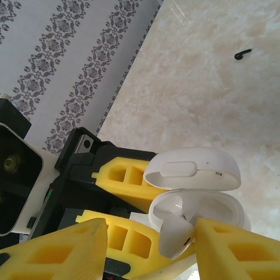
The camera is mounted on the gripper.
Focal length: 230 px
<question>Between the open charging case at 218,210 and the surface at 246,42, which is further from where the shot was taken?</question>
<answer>The farther one is the surface at 246,42.</answer>
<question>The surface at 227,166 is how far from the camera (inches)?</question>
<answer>The depth is 3.5 in.</answer>
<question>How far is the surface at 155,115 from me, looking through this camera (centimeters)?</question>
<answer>I'd estimate 56.2 cm.</answer>
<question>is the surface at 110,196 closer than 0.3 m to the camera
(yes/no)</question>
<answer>yes</answer>
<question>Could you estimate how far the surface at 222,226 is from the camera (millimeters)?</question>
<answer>Estimated at 79 mm.</answer>
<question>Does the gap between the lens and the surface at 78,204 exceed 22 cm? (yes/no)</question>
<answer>no</answer>
